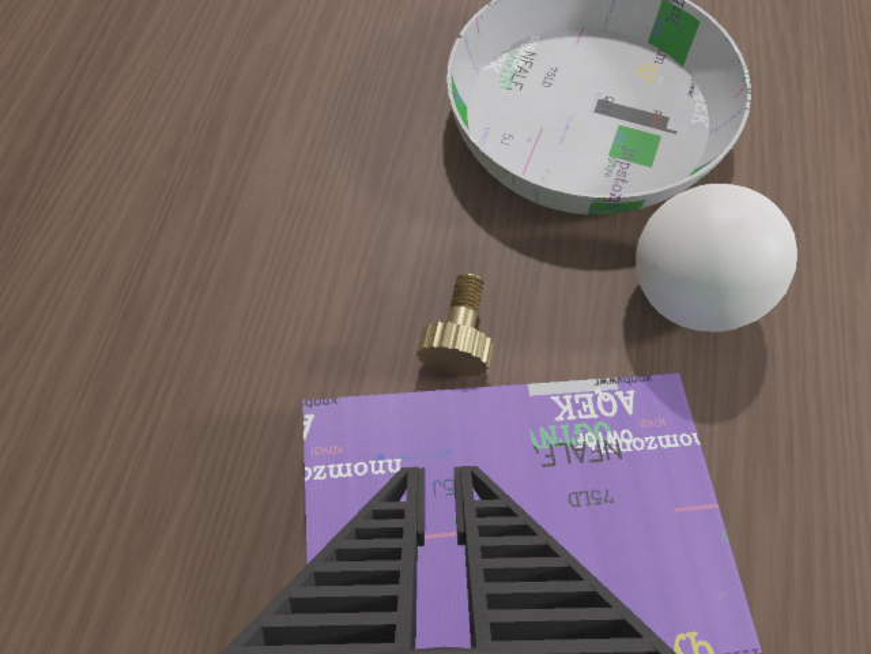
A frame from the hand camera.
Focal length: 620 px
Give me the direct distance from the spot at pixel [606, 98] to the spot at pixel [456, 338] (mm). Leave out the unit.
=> 162
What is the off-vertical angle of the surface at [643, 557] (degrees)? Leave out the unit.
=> 81
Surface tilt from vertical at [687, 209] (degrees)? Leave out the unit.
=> 52
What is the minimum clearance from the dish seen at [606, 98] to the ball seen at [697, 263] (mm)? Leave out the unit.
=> 8
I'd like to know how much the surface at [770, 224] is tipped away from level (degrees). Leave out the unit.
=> 23
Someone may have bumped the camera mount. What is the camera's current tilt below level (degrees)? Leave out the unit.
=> 65
